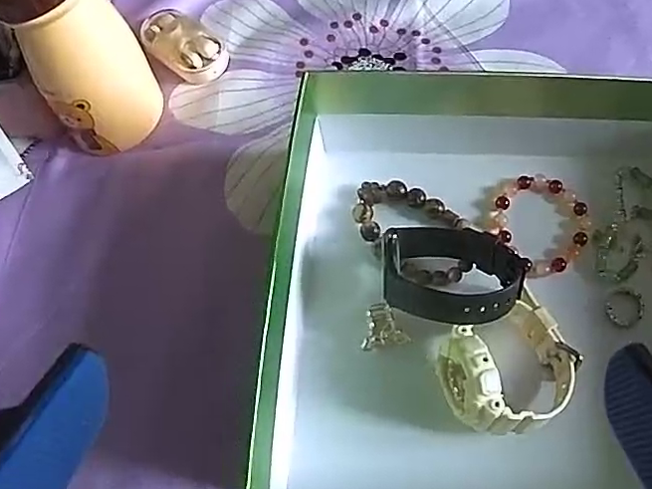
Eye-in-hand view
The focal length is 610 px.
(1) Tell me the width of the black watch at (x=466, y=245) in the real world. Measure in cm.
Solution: 6.9
